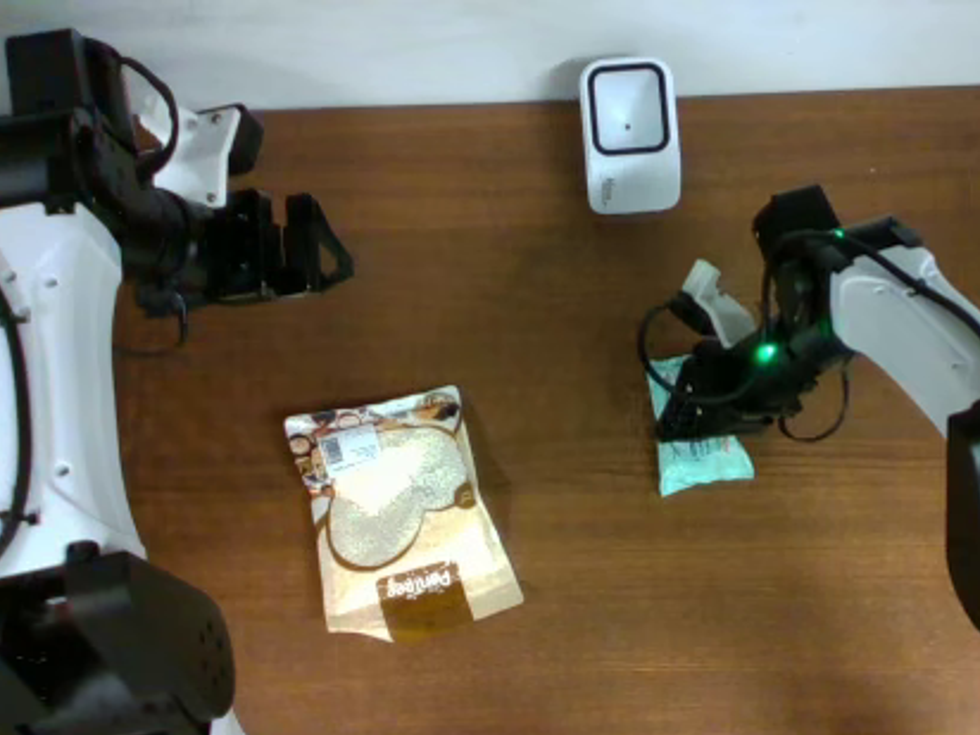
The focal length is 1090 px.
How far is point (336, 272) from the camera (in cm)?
74.4
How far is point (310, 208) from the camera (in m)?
0.700
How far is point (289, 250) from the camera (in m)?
0.696
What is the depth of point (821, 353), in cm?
79.0
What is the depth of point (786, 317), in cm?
80.5
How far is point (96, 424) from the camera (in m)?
0.494
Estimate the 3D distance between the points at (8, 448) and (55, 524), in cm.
4.3
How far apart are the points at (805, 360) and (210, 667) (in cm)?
46.7
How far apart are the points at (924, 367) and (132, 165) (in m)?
0.447
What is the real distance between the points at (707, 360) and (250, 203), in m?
0.338
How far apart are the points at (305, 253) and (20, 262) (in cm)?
21.0
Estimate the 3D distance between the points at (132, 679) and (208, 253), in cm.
29.2
